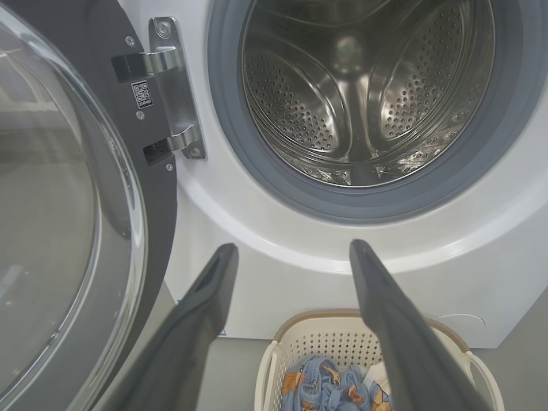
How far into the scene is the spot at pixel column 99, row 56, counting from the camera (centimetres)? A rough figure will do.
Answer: 19
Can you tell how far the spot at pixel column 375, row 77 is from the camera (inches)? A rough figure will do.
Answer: 21
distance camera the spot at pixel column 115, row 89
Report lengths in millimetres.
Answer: 210
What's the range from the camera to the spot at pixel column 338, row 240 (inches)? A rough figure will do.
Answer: 15
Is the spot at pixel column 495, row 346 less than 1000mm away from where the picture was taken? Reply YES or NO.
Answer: YES.
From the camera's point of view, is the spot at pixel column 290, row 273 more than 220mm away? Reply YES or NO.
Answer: YES.
